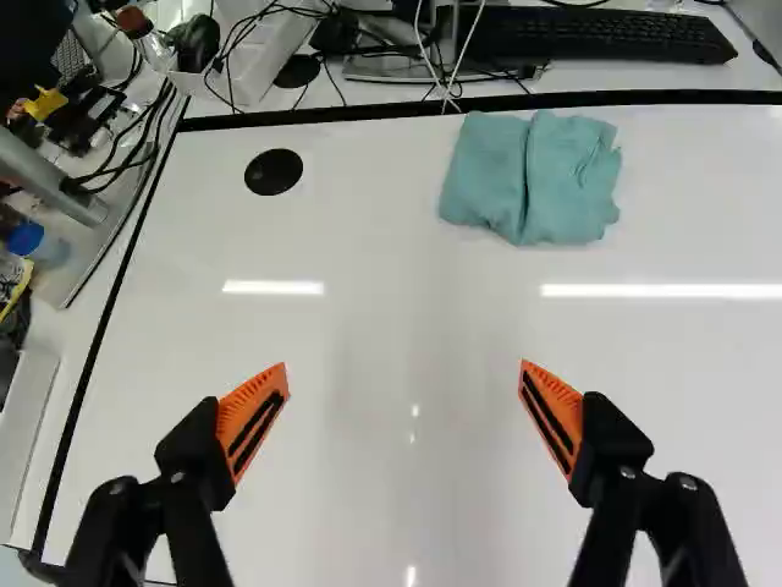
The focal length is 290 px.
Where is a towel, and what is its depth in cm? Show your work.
Location: (530, 179)
Edges: (444, 177), (617, 177)
Apparent span = 617 - 444 = 173 px
Actual span: about 22.5 cm
Depth = focal length * actual span / apparent span = 290 * 22.5 / 173 = 37.7 cm
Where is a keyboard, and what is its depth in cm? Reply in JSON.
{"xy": [611, 34], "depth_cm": 43.8}
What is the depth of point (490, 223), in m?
0.364
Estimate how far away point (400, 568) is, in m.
0.260
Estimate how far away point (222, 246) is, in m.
0.399
